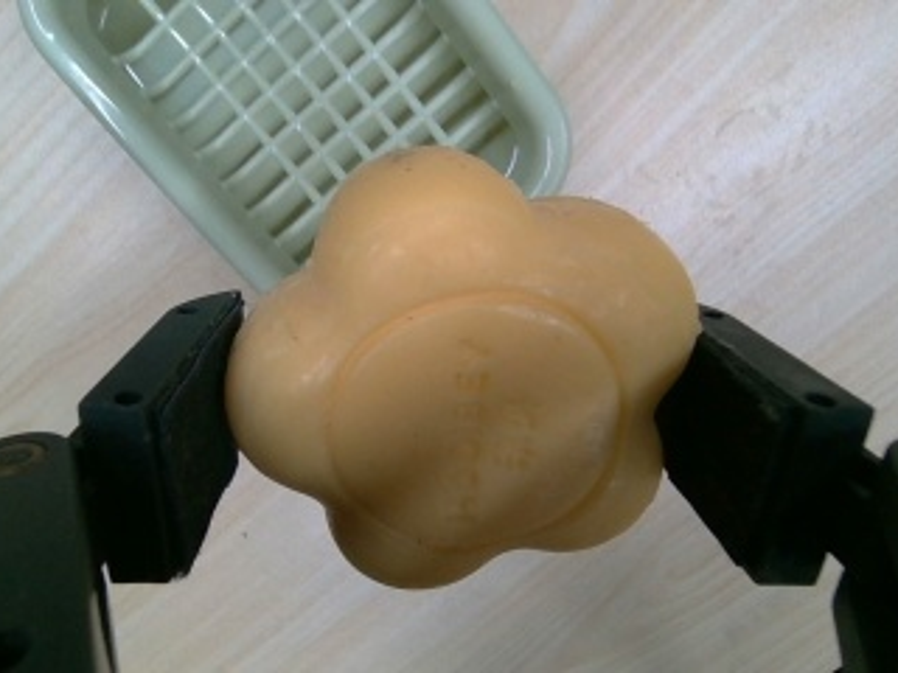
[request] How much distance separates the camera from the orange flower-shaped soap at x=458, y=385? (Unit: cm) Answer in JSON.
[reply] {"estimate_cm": 7.5}
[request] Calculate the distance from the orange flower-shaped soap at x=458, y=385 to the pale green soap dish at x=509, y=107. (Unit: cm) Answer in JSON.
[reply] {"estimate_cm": 10.8}
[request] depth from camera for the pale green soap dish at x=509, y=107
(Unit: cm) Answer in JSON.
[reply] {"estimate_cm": 15.8}
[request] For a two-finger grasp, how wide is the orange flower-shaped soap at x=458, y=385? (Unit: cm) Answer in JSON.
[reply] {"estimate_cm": 6.2}
